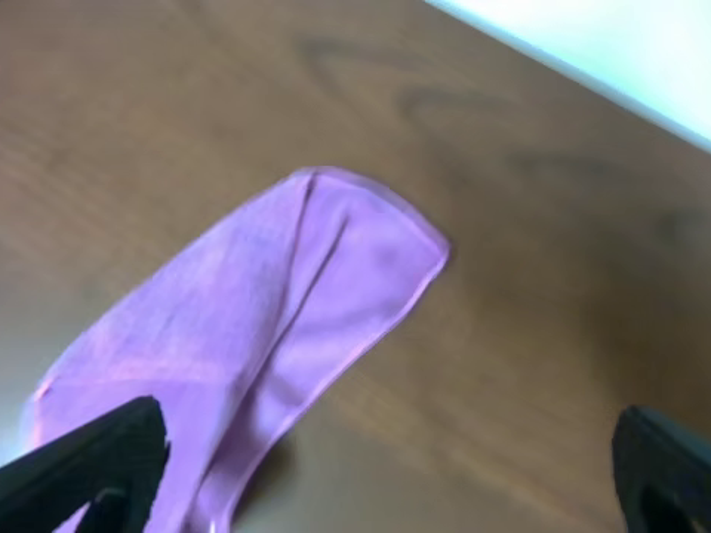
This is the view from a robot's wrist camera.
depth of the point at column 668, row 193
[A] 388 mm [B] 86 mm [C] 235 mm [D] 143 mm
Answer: A
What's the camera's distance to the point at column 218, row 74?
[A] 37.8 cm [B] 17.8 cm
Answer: A
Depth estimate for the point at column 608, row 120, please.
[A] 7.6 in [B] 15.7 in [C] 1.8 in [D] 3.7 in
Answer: B
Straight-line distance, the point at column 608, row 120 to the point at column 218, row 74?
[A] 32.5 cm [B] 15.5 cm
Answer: A
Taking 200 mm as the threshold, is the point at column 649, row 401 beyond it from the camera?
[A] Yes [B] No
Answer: A
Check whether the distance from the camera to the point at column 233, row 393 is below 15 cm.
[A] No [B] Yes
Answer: A
